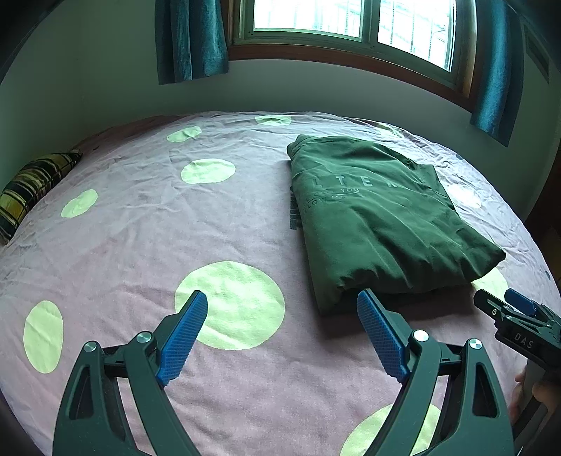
5 in: is the mauve sheet at (x=140, y=228) farther than that from the camera? Yes or no? yes
How far does the dark green garment at (x=379, y=224) lie from the point of view of this shot? Reply in plain English. I'd estimate 7.5 in.
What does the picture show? A dark green garment lies on a pinkish sheet with pale green dots, with black and blue gripper jaws in the foreground.
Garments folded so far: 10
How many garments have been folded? 10 garments have been folded so far.
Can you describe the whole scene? A bed with a mauve, pale-dotted sheet sits below a window with blue-teal curtains. A dark green garment lies on it, and a striped cushion is at the left edge. Black grippers with blue pads reach in from the bottom, and another black device is held by a hand at the right.
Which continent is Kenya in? Africa
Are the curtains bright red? No, the curtains are blue-teal.
